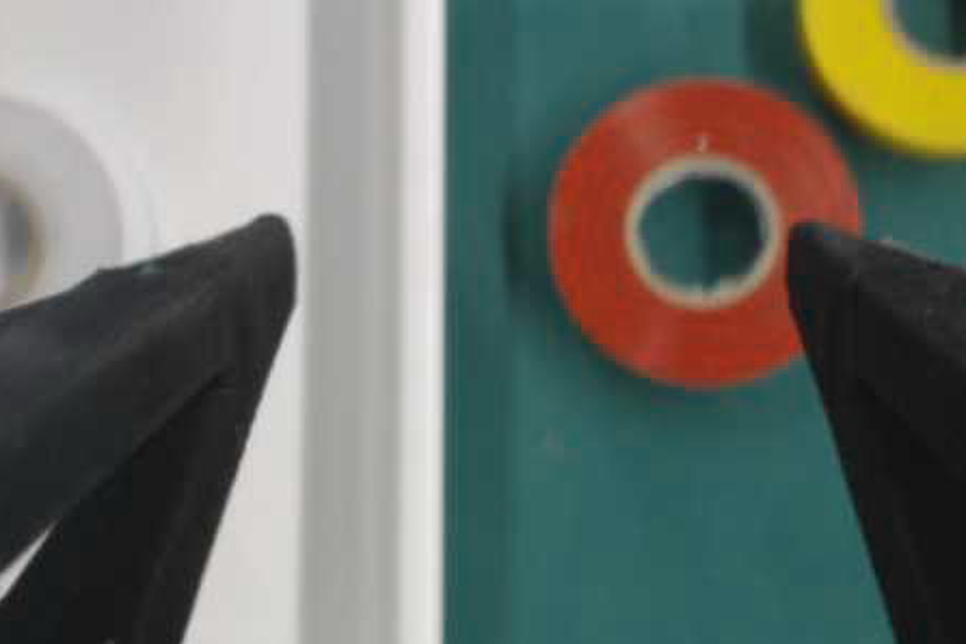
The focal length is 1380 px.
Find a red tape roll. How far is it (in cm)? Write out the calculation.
Position in the image: (716, 336)
Opposite edges: (629, 368), (762, 91)
Apparent size = sqrt((762 - 629)^2 + (368 - 91)^2) = 307 px
Actual size ≈ 7.4 cm
Depth = focal length * actual size / apparent size = 1380 * 7.4 / 307 = 33.3 cm
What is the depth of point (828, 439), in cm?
34.3
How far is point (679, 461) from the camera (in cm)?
34.5
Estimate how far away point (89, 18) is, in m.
0.37
